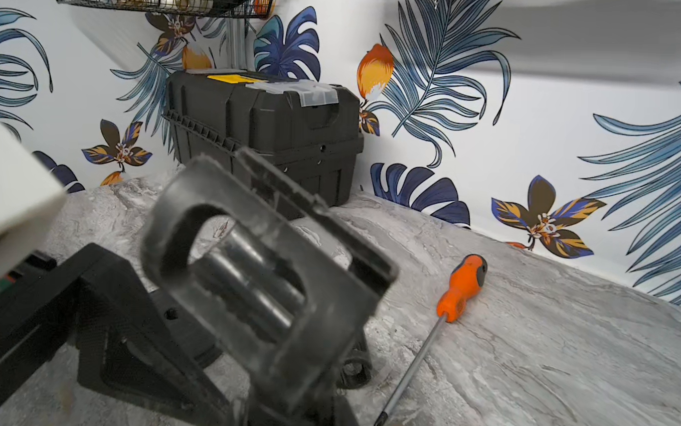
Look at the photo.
how far away is pixel (28, 357) from the camera in this shot
Use mm.
Answer: 109 millimeters
Report the depth value at pixel (670, 146). Use mm.
Answer: 448 millimeters
Is the camera more than 1200 millimeters away from pixel (371, 209)?
Answer: No
which is deeper pixel (213, 61) or pixel (489, 251)
Answer: Pixel (213, 61)
Camera-to-pixel (159, 141) range (mm)?
Answer: 734 millimeters
